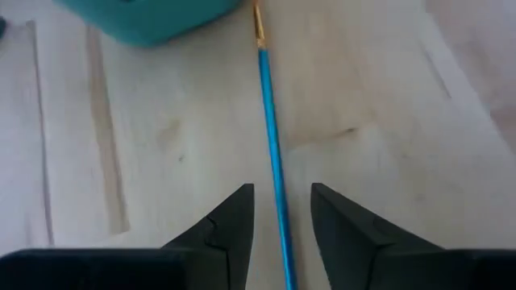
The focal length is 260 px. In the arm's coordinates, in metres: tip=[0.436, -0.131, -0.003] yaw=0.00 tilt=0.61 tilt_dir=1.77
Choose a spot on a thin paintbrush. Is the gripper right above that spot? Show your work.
Thin paintbrush: pixel (282, 208)
Spot straight below the gripper: (285, 194)
Gap right in the image ≈ -0.002 m
Gap up in the image ≈ -0.006 m
Image right, in the arm's axes = (cos(yaw), sin(yaw)) = (cos(0.00), sin(0.00)) = (1.000, 0.000)
Image up, in the arm's axes = (-sin(yaw), cos(yaw)) = (0.000, 1.000)
Move = gap right · image right + gap up · image up = -0.002 · (1.000, 0.000) + (-0.006) · (0.000, 1.000) = (-0.002, -0.006) m
Target = tip + move = (0.436, -0.131) + (-0.002, -0.006) = (0.434, -0.137) m
Length of the move = √((-0.002)² + (-0.006)²) = 0.006 m
Lined up (within 0.02 m)? 0.006 < 0.02, so yes
